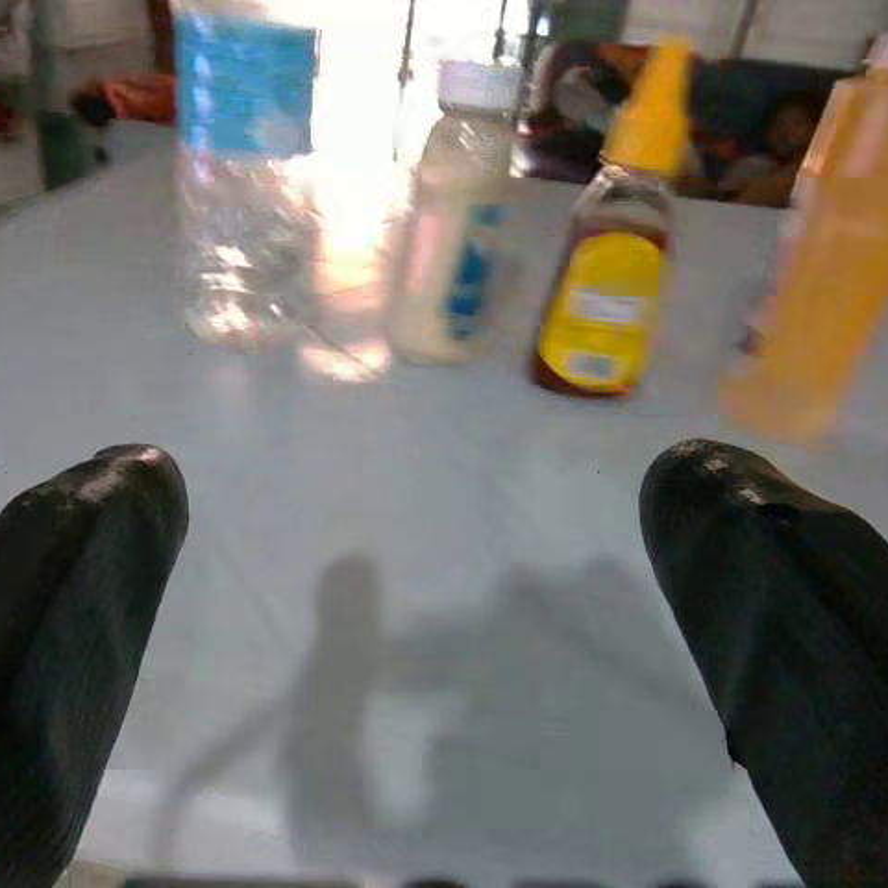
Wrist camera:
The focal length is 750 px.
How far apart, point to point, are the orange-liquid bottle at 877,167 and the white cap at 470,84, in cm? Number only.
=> 16.0
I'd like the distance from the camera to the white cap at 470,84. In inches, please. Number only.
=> 12.0
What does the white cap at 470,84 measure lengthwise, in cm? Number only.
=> 3.3
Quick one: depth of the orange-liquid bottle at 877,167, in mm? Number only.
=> 287
